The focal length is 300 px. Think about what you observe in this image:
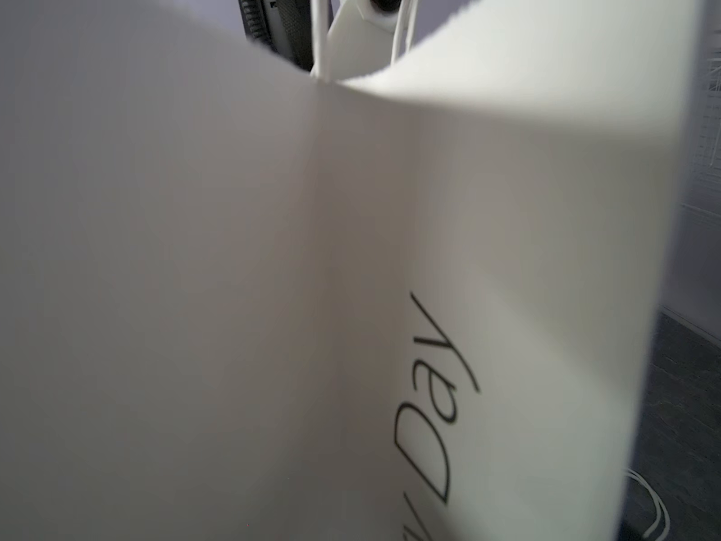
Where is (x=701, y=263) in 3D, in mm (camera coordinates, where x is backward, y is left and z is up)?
(-439, -533, 10)

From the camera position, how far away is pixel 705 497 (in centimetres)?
35.4

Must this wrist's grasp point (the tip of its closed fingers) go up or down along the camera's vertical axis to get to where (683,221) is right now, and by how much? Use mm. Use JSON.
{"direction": "up", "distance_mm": 120}

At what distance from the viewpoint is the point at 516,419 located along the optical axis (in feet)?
0.21

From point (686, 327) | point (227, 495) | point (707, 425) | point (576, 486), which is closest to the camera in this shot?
point (576, 486)

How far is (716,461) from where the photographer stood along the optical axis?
0.37 m

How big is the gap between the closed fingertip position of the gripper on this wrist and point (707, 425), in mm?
587

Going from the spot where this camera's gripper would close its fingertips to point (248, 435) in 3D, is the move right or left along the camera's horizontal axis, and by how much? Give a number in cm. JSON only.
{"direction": "left", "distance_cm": 3.8}

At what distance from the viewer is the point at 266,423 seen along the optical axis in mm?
93

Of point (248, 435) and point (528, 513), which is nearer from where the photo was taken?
point (528, 513)

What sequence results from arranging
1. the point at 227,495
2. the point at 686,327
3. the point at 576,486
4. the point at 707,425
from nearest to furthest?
1. the point at 576,486
2. the point at 227,495
3. the point at 707,425
4. the point at 686,327

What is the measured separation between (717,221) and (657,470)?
332mm

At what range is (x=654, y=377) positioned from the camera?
1.513ft

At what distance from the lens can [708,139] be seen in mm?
371

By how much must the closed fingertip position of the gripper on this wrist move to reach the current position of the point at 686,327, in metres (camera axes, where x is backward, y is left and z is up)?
(-0.399, -0.560, -0.045)

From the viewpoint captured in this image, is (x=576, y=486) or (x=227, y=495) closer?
(x=576, y=486)

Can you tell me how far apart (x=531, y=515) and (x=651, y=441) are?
0.54 metres

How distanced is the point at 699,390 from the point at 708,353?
2.90 inches

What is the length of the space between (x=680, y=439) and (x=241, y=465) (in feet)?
1.95

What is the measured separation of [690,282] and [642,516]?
1.129 feet

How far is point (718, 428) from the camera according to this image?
1.284 feet

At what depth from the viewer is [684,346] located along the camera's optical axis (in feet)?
1.56

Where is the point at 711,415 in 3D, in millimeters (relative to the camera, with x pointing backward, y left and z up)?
(-404, -498, -193)

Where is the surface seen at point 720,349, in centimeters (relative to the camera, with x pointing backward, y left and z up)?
(-45.5, -58.0, -11.8)

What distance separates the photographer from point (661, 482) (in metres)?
0.38

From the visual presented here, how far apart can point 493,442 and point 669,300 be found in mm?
689
